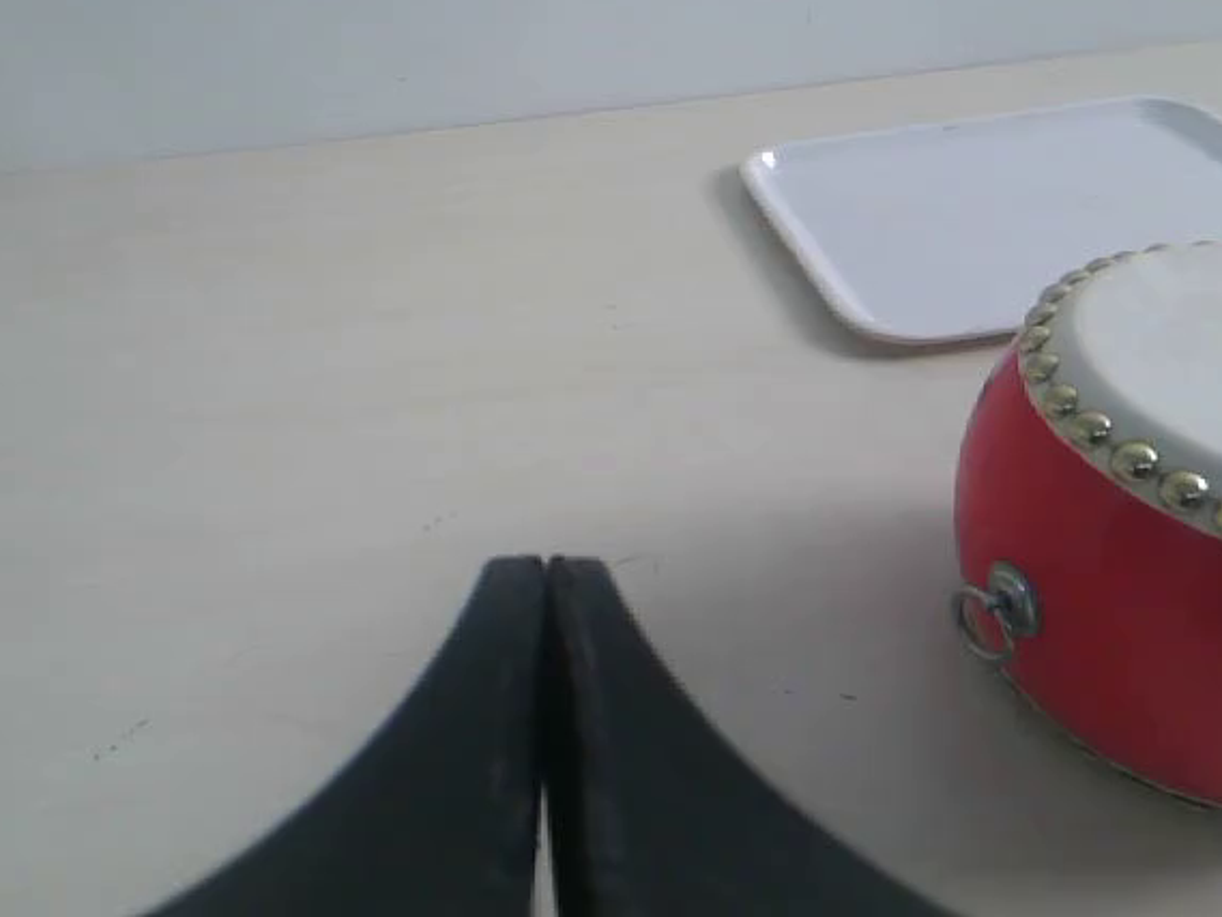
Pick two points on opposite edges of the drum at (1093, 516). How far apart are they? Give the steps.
Real span ~ 12.5 cm
Edges: (1093, 263), (1093, 750)
Span in pixels = 750 - 263 = 487 px
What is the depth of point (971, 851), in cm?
26.4
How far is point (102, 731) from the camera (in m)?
0.32
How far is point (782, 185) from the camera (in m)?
0.56
